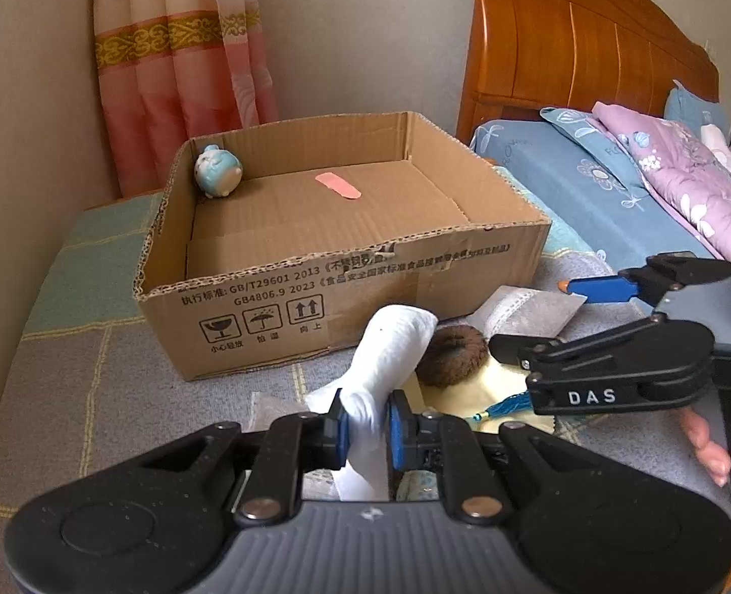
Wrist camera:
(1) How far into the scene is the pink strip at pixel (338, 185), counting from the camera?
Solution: Roughly 14.6 inches
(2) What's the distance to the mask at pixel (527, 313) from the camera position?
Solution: Roughly 8.9 inches
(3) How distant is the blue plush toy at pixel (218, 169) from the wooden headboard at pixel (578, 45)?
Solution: Roughly 48.7 inches
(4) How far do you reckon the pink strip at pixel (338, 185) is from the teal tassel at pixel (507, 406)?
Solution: Roughly 10.6 inches
